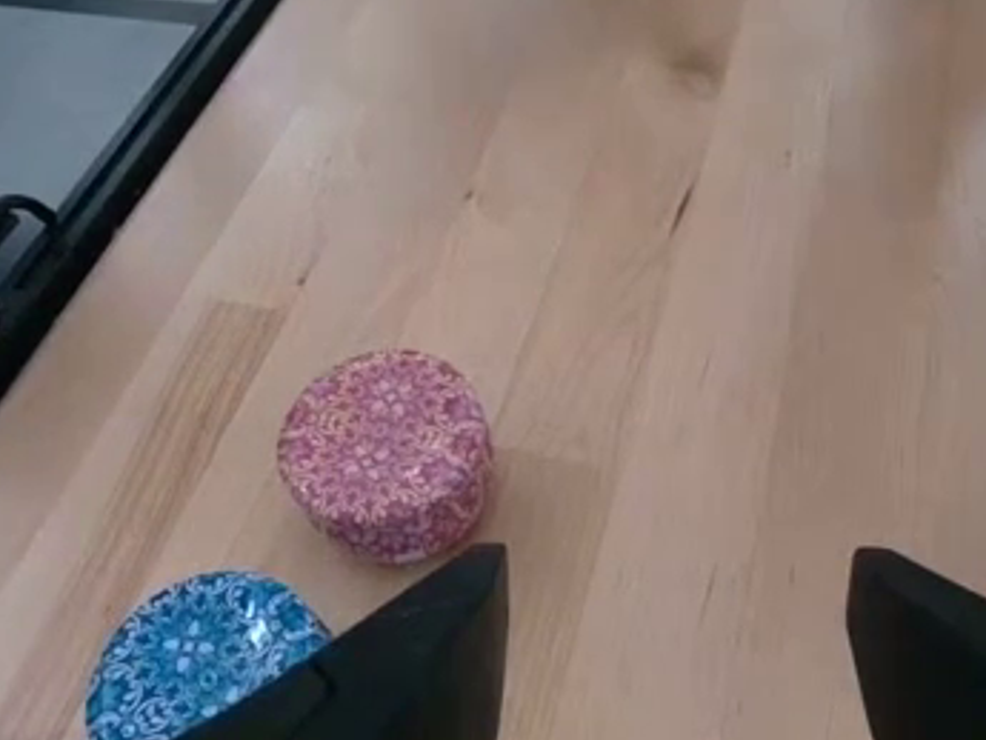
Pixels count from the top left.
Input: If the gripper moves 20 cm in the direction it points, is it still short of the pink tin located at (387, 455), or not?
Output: No
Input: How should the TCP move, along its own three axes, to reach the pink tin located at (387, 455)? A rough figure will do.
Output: Left: 7 cm / down: 5 cm / forward: 16 cm
